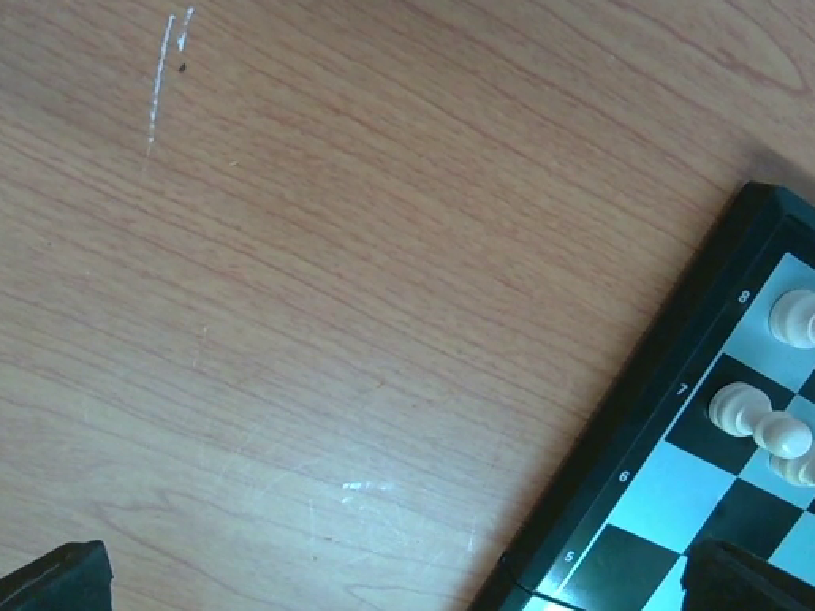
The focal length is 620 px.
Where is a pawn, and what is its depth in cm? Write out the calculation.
Location: (741, 410)
Opposite edges: (715, 397), (809, 444)
Size in pixels = √((809 − 715)² + (444 − 397)²) = 105 px
Real size ≈ 2.8 cm
Depth = focal length × real size / size in pixels = 620 × 2.8 / 105 = 16.5 cm
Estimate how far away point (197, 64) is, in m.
0.154
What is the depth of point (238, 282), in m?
0.172
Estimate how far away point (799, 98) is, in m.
0.177
